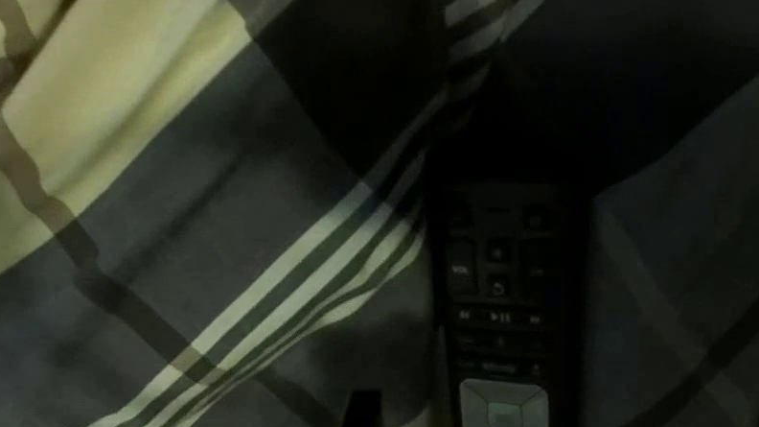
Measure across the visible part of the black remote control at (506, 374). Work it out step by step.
True span ≈ 4.8 cm
Edges: (448, 373), (580, 377)
Span in the image = √((580 − 448)² + (377 − 373)²) = 132 px
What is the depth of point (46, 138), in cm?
19.2
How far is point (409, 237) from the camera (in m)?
0.227
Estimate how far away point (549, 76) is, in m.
0.213
